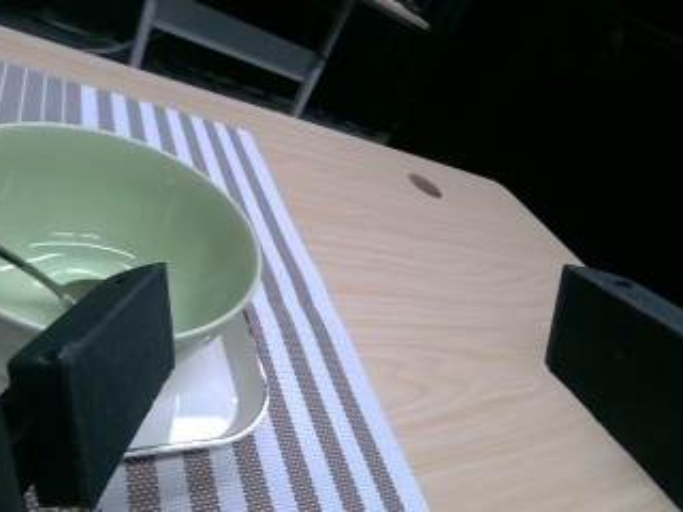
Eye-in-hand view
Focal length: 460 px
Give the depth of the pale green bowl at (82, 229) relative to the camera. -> 8.5 in
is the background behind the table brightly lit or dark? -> mostly dark
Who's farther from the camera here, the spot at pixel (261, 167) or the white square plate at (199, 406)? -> The spot at pixel (261, 167)
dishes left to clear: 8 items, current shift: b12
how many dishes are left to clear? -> 8 items
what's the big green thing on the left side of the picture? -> a bowl
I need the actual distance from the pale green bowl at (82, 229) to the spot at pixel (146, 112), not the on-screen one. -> 7.9 in
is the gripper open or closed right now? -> open
